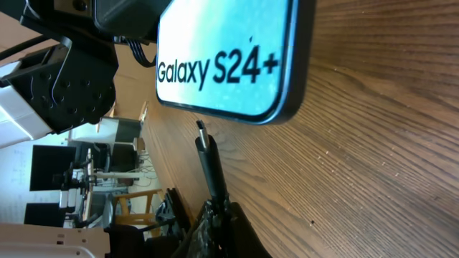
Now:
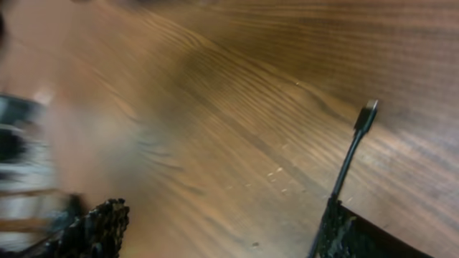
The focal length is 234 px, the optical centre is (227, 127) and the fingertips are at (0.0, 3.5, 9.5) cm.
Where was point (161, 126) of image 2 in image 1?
[227, 126]
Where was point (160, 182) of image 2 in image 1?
[231, 174]
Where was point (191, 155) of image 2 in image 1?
[252, 148]
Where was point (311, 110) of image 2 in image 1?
[351, 93]
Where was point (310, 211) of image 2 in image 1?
[357, 188]
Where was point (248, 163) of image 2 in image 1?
[299, 149]
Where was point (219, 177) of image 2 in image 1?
[277, 164]
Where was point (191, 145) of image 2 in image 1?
[252, 139]
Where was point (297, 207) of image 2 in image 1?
[345, 185]
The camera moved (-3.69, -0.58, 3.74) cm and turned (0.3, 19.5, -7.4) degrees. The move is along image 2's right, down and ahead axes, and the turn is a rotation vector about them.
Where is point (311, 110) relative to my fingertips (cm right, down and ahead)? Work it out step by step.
Match in image 1: (351, 93)
Lens distortion: small
Without the rotation = (351, 93) rotated by (-0.3, -19.5, 7.4) degrees = (265, 108)
Disparity in x = 265 - 311 = -46 px
Pixels from centre = 265 - 227 = 38 px
Depth = (focal length * move right - pixels from centre * move ahead) / disparity = (234 * (-3.69) - 38 * 3.74) / (-46) = (-863.46 - 142.12) / (-46) = -1005.58 / (-46) = 21.9 cm
Right of the camera = (x - centre x) * depth / focal length = (311 - 227) * 21.9 / 234 = 7.9 cm
Down from the camera = (y - centre y) * depth / focal length = (110 - 127) * 21.9 / 234 = -1.6 cm
Offset = (right, down, depth) - fingertips = (7.9, -1.6, 21.9) - (0.0, 3.5, 9.5) = (7.9, -5.1, 12.4) cm
Is that point where the fingertips would close? no
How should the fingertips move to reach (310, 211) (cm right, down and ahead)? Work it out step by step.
Match in image 1: (357, 188)
Lens distortion: small
Without the rotation = (357, 188) rotated by (-0.3, -19.5, 7.4) degrees = (259, 192)
Disparity in x = 259 - 310 = -51 px
Pixels from centre = 259 - 227 = 32 px
Depth = (focal length * move right - pixels from centre * move ahead) / disparity = (234 * (-3.69) - 32 * 3.74) / (-51) = (-863.46 - 119.68) / (-51) = -983.14 / (-51) = 19.3 cm
Right of the camera = (x - centre x) * depth / focal length = (310 - 227) * 19.3 / 234 = 6.8 cm
Down from the camera = (y - centre y) * depth / focal length = (211 - 127) * 19.3 / 234 = 6.9 cm
Offset = (right, down, depth) - fingertips = (6.8, 6.9, 19.3) - (0.0, 3.5, 9.5) = (6.8, 3.4, 9.8) cm
Is that point where the fingertips would close? no
